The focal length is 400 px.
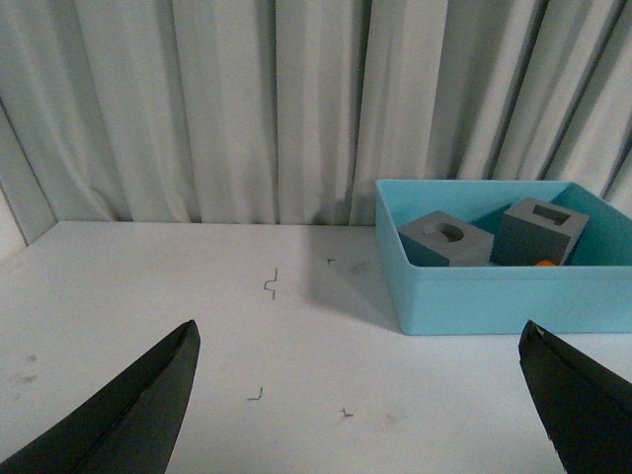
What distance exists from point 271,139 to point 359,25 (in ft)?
0.645

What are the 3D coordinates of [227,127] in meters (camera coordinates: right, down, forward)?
(-0.127, -0.166, 0.569)

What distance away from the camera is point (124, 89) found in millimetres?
538

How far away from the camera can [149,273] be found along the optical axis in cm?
55.9

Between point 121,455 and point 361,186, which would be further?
point 361,186

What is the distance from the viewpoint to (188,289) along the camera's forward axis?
53.0 centimetres

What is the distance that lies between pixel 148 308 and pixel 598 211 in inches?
24.93

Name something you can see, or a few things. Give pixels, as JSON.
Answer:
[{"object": "box", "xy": [494, 297]}]

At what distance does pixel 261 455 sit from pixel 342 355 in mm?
139

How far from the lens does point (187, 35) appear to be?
1.640ft

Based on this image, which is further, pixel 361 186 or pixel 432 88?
pixel 361 186

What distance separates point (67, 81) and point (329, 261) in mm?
448

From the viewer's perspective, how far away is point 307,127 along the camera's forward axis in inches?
22.26

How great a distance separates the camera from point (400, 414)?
0.375 m

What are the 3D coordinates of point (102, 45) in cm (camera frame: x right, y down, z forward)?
(-27.6, -25.5, 50.6)

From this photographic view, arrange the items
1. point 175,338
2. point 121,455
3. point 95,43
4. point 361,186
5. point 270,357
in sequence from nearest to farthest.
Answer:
1. point 121,455
2. point 175,338
3. point 270,357
4. point 95,43
5. point 361,186

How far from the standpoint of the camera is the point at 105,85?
0.533 m

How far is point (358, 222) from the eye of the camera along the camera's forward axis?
2.208 ft
